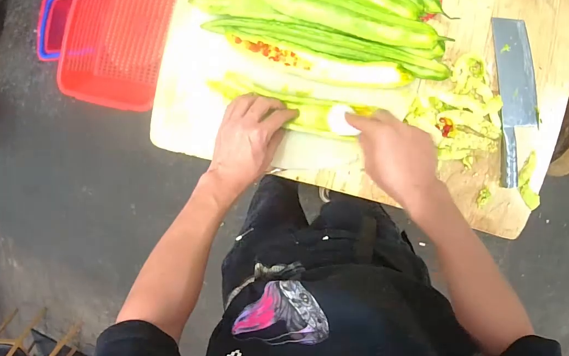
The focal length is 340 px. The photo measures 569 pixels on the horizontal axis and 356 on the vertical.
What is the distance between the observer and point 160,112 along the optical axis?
58.0 centimetres

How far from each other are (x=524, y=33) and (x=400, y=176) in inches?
17.34

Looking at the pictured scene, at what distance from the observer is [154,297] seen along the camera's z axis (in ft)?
1.050

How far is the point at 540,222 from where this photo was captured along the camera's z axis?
1.367 metres

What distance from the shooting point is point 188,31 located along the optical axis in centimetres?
53.6

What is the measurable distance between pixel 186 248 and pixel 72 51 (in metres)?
0.758

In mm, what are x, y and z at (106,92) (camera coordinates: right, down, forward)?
(-467, -237, 786)

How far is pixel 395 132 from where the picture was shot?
1.265 feet

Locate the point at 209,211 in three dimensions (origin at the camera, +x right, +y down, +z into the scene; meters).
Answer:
(-0.096, 0.042, 0.421)

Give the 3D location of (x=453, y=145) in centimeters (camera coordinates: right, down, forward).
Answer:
(29.5, -6.3, 53.9)

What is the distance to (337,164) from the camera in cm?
58.4

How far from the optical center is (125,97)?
787mm

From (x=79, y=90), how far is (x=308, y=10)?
2.140 ft

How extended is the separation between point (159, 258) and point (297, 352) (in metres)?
0.188

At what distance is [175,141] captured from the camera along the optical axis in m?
0.597

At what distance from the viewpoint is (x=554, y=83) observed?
0.493m

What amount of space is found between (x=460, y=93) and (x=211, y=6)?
0.432 m
